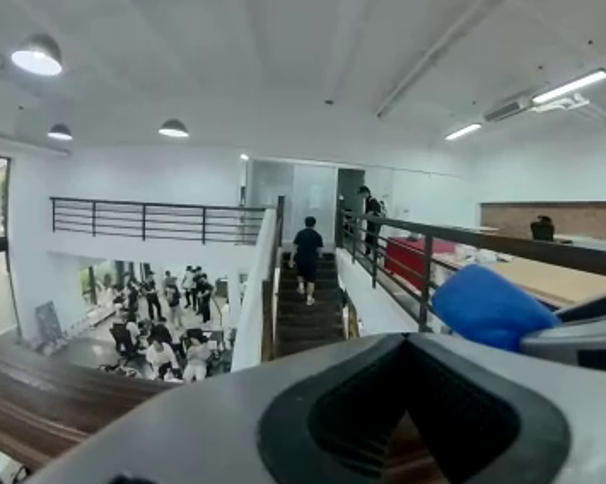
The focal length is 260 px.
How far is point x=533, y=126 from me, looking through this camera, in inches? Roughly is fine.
I'd estimate 138 in.
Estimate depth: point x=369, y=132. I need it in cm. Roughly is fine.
Close to 575 cm.
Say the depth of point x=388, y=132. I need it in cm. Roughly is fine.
Estimated at 572 cm.
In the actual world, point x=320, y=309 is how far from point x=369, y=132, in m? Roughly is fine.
Estimated: 4.20 m.
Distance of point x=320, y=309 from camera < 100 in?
No.
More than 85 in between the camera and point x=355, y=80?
Yes.
